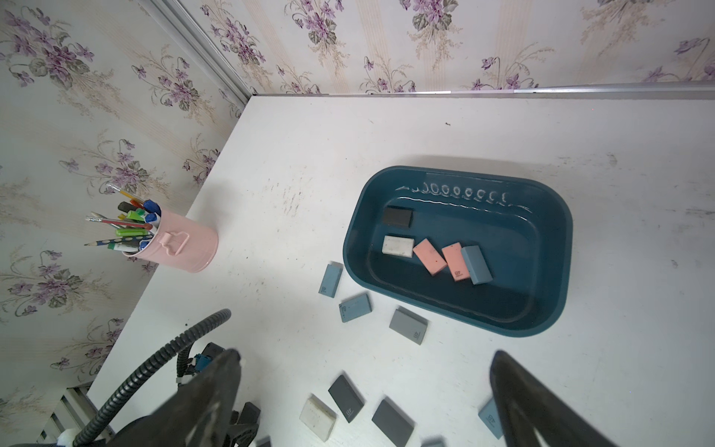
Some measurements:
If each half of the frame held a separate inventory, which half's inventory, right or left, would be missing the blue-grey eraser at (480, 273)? left
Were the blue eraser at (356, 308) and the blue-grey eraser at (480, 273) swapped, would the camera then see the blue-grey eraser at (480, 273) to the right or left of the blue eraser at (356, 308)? left
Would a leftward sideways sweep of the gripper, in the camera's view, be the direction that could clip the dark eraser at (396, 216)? no
